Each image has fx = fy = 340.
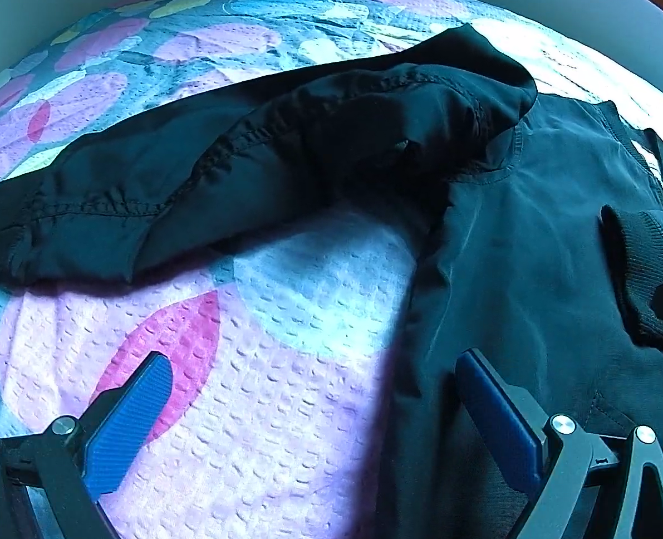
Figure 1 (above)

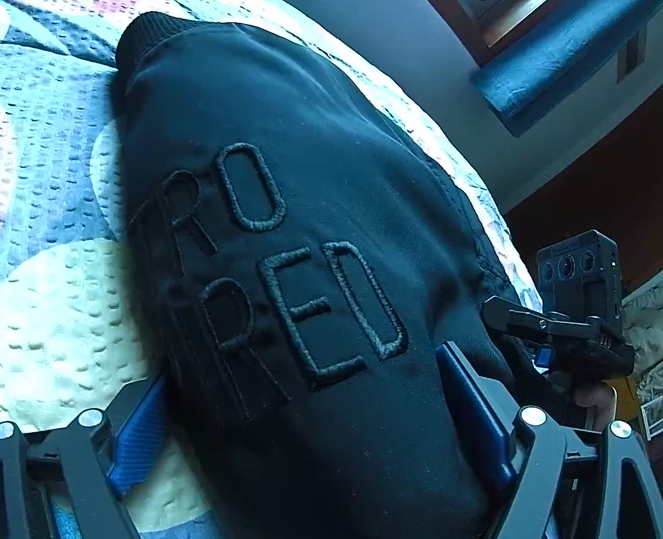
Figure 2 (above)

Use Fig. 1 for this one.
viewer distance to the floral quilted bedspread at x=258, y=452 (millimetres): 105
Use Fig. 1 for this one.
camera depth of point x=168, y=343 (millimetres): 122
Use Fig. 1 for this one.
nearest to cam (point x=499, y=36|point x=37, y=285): point x=37, y=285
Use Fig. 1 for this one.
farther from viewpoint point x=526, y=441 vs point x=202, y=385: point x=202, y=385
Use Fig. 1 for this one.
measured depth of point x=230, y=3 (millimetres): 376
